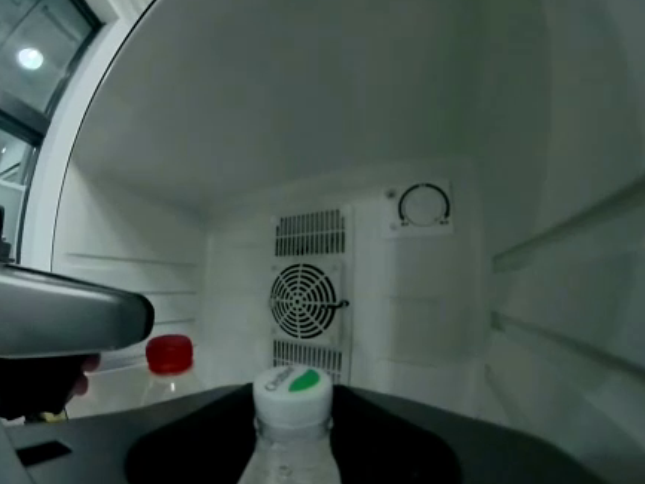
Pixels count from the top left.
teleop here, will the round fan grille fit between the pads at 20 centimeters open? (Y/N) Y.
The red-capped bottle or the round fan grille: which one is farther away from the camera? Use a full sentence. Comparing how far the red-capped bottle and the round fan grille are from the camera, the farther is the round fan grille.
